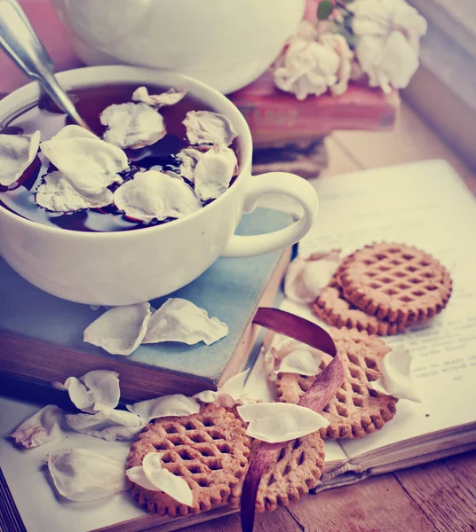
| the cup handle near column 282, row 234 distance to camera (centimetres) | 48 |
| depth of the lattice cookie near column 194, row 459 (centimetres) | 45 |
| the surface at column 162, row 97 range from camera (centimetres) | 49 |
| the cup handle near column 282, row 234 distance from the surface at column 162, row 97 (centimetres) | 9 |
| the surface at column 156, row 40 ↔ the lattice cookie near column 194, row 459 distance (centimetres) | 20 |
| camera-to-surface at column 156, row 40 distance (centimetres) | 48 |
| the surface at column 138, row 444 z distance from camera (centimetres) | 45 |
